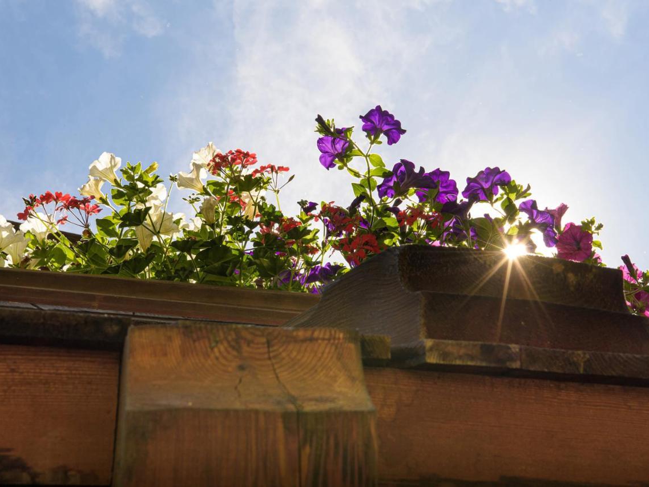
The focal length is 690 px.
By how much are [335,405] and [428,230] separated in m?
2.04

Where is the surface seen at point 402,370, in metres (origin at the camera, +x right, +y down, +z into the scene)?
(0.12, 0.20, 1.09)

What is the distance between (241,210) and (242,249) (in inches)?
9.7

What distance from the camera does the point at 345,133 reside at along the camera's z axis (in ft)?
9.10

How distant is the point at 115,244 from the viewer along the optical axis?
3.19 m

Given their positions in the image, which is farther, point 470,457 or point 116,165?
point 116,165

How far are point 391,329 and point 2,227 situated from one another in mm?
2142

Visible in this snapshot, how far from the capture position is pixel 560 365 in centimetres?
110

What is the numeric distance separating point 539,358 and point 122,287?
1431mm

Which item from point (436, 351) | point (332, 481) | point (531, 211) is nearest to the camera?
point (332, 481)

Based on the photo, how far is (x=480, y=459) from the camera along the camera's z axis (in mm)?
1093

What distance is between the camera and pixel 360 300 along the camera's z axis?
4.76 ft

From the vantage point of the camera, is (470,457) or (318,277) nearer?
(470,457)

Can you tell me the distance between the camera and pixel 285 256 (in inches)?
118

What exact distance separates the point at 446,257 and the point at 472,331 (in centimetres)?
16

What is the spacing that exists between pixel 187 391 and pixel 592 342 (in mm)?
846

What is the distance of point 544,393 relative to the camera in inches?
45.4

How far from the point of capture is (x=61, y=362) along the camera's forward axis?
99 cm

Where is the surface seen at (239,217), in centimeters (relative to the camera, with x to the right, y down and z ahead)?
(-37, -11, 300)

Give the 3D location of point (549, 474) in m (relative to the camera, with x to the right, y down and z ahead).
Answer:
(0.37, 0.38, 1.12)

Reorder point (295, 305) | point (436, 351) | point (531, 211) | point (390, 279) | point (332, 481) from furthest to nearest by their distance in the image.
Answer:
1. point (531, 211)
2. point (295, 305)
3. point (390, 279)
4. point (436, 351)
5. point (332, 481)

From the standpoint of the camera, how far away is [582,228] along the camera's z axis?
2.92m

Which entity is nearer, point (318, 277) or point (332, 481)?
point (332, 481)
